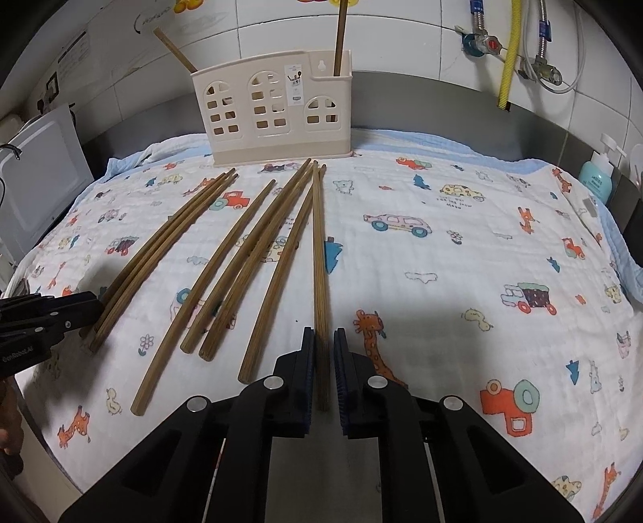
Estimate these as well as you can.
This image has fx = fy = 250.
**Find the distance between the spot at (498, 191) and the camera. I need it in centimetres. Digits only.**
23.3

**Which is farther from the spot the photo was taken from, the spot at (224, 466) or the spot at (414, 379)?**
spot at (414, 379)

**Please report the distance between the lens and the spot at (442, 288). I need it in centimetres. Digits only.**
14.6

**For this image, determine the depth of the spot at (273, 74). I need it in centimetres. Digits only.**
20.4

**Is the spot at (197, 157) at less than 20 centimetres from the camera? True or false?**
false

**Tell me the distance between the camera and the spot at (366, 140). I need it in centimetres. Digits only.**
32.8

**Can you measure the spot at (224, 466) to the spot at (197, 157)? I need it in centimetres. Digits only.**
42.1

